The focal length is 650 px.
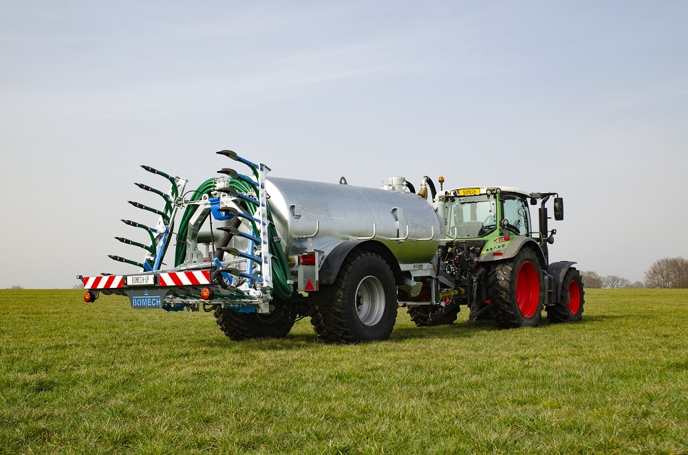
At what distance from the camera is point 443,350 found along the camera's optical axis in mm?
8109

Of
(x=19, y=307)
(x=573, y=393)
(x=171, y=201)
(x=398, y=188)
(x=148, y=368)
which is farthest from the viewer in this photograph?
(x=19, y=307)

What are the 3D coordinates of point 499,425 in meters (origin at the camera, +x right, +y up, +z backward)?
(1.02, -1.30, -4.27)

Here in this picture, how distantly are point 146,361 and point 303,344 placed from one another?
237 centimetres

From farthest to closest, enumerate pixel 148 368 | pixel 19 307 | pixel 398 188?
pixel 19 307, pixel 398 188, pixel 148 368

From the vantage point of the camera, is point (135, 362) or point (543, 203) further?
point (543, 203)

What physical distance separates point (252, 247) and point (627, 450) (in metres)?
5.35

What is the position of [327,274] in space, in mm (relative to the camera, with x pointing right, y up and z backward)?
(-215, -625, -8656)

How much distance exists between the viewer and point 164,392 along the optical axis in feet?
17.6

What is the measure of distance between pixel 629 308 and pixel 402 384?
15169mm

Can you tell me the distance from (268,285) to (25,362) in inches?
111

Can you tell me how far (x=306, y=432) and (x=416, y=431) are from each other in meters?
0.70

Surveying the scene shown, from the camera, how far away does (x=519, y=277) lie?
1247 centimetres

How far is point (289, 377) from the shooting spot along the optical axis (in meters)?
6.07

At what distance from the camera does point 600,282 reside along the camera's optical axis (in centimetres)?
6544

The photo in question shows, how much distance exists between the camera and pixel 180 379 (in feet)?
19.5

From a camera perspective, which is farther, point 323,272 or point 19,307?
point 19,307

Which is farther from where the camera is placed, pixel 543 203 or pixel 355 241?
pixel 543 203

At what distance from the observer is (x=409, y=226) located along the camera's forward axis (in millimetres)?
10531

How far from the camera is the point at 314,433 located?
13.5 feet

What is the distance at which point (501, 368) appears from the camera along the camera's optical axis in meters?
6.41

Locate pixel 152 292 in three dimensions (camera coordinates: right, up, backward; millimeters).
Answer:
(-2439, -828, -8305)

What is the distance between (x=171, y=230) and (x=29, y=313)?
8327 millimetres
